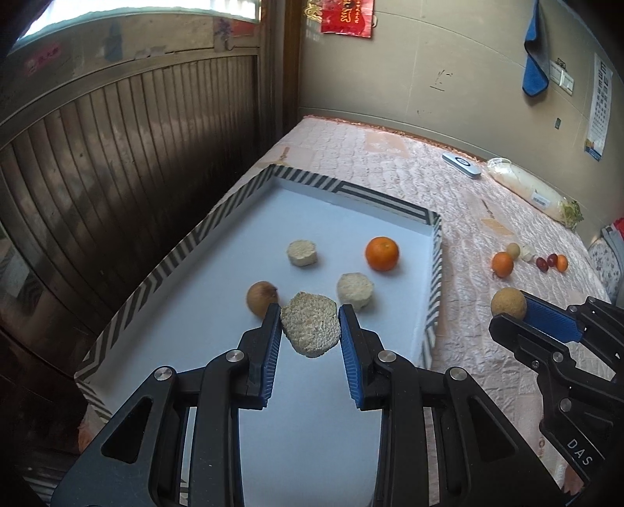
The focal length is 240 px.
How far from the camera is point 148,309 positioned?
0.170 meters

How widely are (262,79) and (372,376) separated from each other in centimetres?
69.1

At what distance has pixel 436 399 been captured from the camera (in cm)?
6.1

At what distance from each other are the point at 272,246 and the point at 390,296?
5.02 inches

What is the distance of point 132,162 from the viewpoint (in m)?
0.240

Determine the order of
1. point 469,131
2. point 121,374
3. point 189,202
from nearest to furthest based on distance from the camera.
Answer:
1. point 121,374
2. point 189,202
3. point 469,131

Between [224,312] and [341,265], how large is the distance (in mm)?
119

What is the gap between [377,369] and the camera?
0.244 ft

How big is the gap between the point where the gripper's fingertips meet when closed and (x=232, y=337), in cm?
8.3

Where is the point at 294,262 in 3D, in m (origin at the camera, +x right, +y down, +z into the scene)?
(-0.014, 0.007, 0.226)

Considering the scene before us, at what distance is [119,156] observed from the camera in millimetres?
214

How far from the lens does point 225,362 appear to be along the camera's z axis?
0.073m

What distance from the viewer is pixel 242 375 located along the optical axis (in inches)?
2.85

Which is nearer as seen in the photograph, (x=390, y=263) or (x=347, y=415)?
(x=347, y=415)

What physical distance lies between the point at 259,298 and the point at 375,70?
0.789 metres

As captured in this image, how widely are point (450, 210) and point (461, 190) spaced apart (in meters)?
0.098

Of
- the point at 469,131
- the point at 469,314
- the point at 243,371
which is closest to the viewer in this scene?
the point at 243,371

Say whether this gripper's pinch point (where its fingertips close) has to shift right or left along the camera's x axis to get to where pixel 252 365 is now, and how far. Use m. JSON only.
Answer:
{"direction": "left", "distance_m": 0.019}

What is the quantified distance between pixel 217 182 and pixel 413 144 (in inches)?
18.48

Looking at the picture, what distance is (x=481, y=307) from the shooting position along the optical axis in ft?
0.678

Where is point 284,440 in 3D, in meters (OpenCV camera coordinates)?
(-0.016, 0.126, 0.127)

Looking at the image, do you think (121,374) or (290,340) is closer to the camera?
(290,340)

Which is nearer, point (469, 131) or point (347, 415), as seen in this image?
point (347, 415)

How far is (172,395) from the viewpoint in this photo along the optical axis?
5.6cm

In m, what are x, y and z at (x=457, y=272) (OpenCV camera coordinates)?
(0.171, 0.020, 0.238)

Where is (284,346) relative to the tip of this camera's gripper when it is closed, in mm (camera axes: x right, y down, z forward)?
(-19, 36, 46)

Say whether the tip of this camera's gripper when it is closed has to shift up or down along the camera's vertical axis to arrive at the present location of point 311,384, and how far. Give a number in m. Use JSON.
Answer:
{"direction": "down", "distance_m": 0.059}
